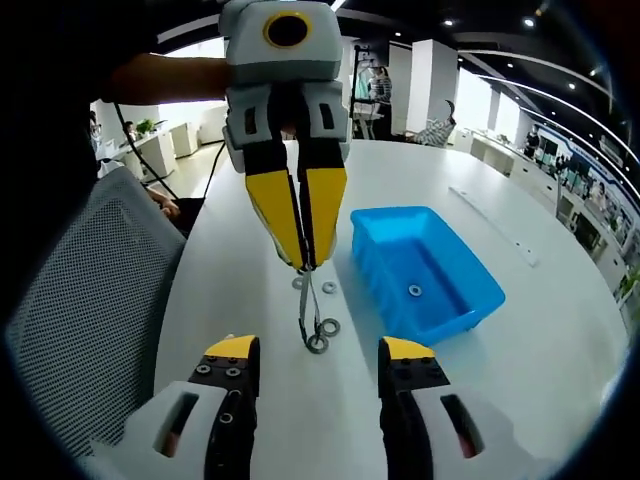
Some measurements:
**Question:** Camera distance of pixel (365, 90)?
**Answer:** about 1.505 metres

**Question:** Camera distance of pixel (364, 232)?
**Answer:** about 0.215 metres

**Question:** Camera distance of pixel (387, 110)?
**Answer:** about 2.030 metres

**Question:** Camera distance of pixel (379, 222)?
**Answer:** about 0.257 metres

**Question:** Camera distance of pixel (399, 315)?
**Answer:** about 0.156 metres

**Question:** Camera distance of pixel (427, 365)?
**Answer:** about 0.072 metres

